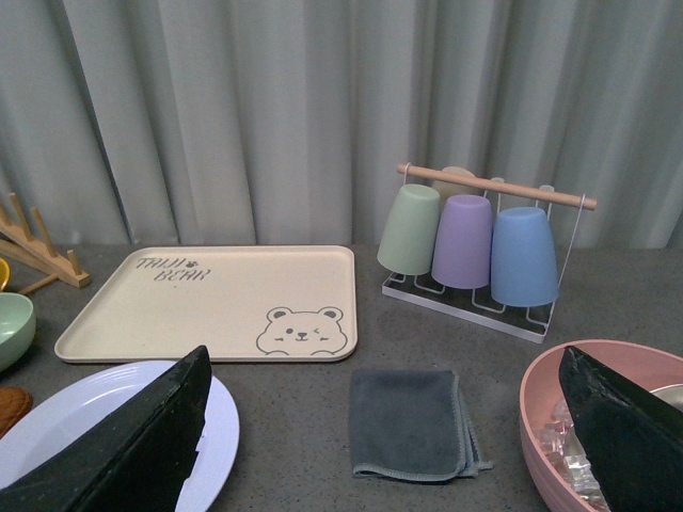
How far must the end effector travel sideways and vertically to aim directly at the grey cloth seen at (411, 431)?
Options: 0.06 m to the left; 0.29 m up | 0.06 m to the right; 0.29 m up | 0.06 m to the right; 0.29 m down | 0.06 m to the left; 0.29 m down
0.06 m to the right; 0.29 m down

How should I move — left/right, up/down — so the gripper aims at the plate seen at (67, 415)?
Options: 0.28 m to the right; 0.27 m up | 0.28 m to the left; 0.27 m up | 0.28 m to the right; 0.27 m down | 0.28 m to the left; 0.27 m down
0.28 m to the left; 0.27 m down

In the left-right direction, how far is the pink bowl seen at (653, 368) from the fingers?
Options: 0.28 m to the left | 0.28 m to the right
0.28 m to the right

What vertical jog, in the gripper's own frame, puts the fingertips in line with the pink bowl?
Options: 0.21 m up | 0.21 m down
0.21 m down

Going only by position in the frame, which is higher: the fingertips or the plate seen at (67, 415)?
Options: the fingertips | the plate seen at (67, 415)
the fingertips

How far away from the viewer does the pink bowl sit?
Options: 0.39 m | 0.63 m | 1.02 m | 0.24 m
0.39 m

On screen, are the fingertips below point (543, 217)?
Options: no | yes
yes

